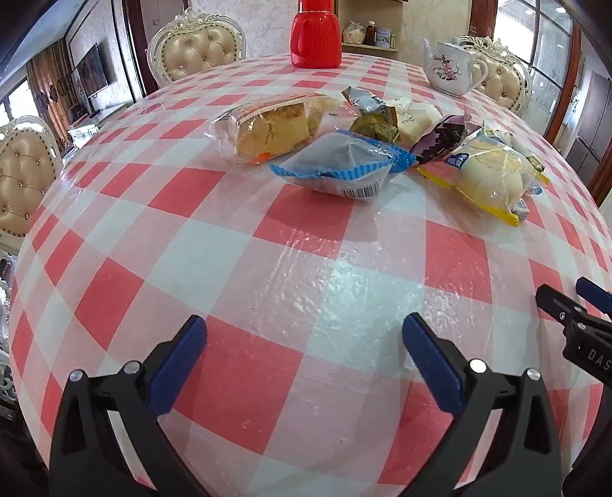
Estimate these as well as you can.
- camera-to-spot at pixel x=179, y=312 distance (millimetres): 119
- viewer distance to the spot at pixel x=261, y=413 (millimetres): 90
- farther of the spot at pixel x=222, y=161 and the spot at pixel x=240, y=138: spot at pixel x=222, y=161
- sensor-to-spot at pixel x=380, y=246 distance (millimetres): 145
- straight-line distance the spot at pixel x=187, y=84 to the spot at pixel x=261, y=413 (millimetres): 733
